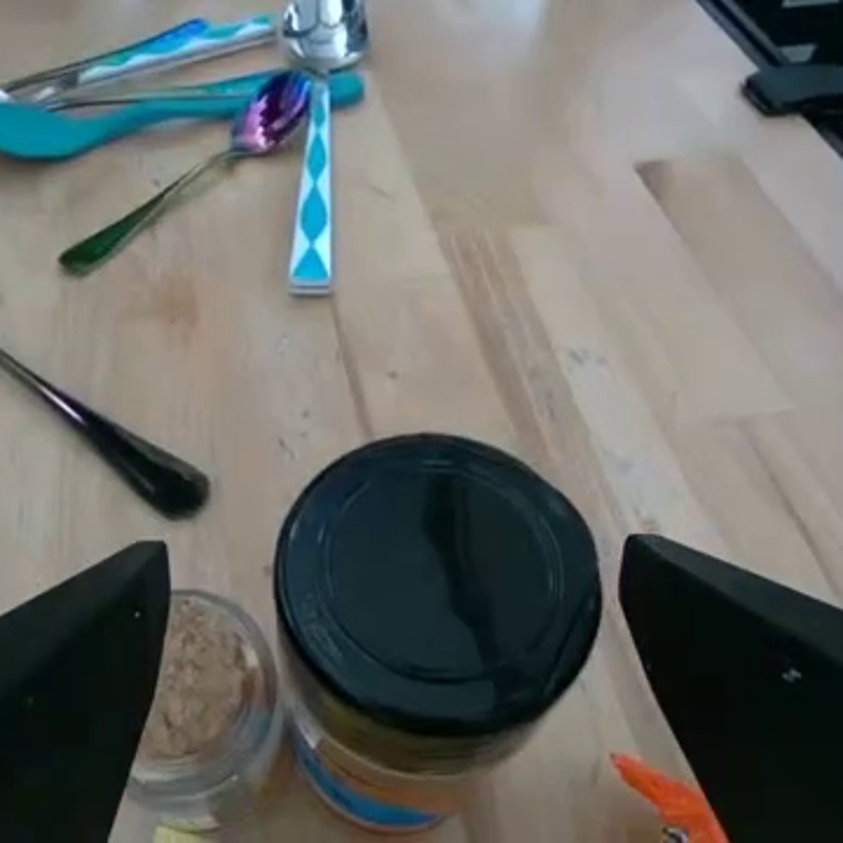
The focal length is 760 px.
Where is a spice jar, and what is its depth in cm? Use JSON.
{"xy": [434, 614], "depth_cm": 9.6}
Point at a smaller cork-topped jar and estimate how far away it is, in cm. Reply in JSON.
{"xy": [197, 703], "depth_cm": 13.6}
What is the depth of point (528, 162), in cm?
31.9
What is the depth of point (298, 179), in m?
0.311
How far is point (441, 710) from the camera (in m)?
0.090
